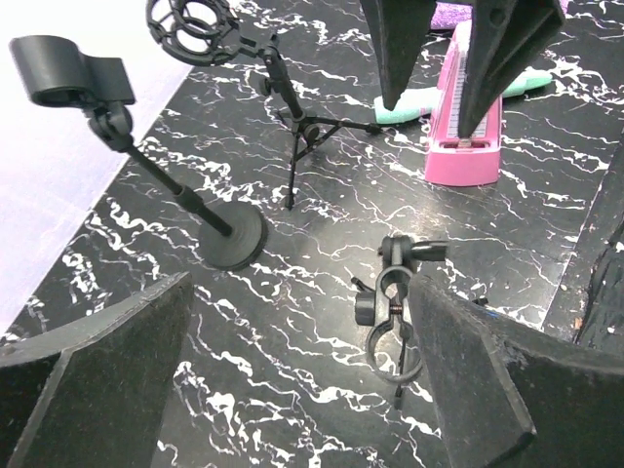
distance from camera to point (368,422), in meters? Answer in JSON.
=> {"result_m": 0.439}
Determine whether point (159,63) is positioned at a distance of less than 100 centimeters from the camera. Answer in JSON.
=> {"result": true}
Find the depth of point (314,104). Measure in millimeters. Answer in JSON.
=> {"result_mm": 628}
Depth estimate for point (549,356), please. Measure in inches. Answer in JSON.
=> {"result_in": 2.8}
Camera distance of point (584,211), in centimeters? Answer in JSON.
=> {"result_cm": 45.5}
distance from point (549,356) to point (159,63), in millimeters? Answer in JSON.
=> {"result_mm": 772}
